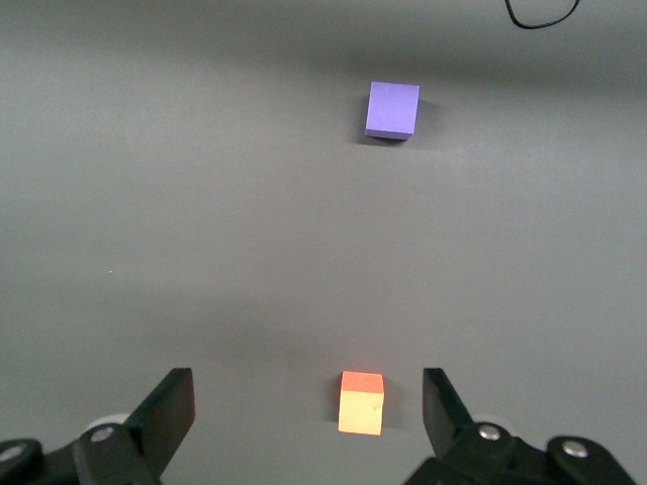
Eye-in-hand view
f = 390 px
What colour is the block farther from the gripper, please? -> The block farther from the gripper is purple.
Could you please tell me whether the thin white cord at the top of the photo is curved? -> It is curved, but the cord is actually black rather than white.
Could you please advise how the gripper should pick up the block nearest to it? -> Please centre the fingers around the block and close them gently on two opposite sides before lifting it straight off the surface.
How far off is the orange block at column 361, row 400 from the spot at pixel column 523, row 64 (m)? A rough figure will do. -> 0.52m.
